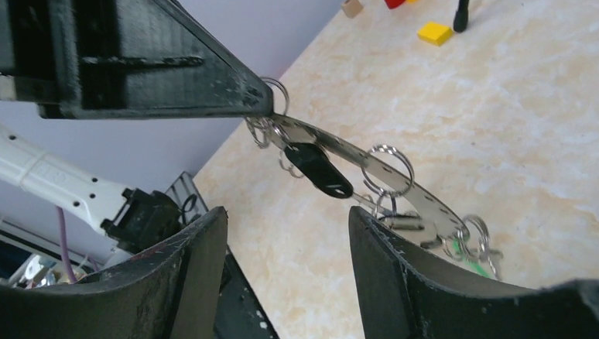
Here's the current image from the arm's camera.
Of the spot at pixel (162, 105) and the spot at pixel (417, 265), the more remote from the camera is the spot at pixel (162, 105).
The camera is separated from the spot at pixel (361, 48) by 600 millimetres.
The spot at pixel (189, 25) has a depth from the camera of 140 millimetres.
